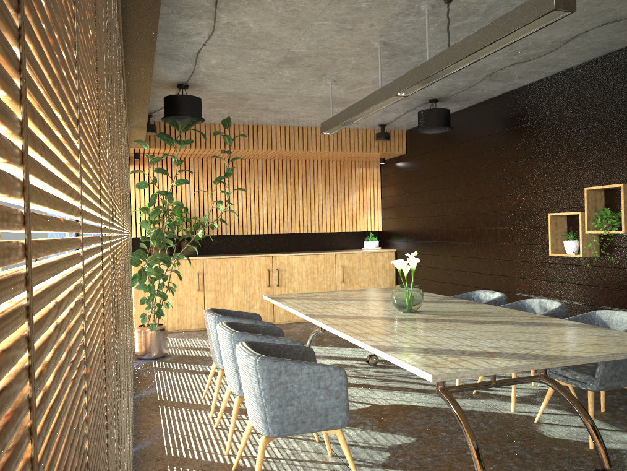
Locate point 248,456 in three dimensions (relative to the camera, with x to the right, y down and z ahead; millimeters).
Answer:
(-487, 1663, 4131)

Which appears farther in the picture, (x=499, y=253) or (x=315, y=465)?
(x=499, y=253)

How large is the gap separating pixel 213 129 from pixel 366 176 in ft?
11.4

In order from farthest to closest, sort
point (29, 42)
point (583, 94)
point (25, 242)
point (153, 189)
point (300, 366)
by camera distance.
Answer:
point (153, 189) → point (583, 94) → point (300, 366) → point (29, 42) → point (25, 242)

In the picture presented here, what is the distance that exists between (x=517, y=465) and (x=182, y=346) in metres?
5.48

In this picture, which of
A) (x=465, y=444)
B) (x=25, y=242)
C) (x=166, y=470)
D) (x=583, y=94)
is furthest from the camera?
(x=583, y=94)

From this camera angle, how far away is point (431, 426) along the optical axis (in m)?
4.66

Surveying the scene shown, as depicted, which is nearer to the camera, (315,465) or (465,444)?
(315,465)

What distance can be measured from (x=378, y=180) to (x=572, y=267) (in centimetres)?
535

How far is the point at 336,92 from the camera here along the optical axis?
23.7 feet

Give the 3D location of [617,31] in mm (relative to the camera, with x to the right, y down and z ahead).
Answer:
(2872, -1923, 5183)

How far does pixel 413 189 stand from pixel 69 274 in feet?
31.8

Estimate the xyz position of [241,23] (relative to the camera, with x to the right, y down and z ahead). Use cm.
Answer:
(-62, -183, 476)

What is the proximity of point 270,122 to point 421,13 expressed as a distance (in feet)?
15.7

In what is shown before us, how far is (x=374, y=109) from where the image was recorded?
5.52m

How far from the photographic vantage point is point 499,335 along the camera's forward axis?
3.83 m

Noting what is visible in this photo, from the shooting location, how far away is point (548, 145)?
22.0 ft

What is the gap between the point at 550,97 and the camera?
665cm

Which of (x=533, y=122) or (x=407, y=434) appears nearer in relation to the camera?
(x=407, y=434)

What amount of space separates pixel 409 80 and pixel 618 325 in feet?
8.91

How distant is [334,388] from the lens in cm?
344

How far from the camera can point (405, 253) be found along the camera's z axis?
33.8 ft

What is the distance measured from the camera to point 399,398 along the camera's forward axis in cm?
546
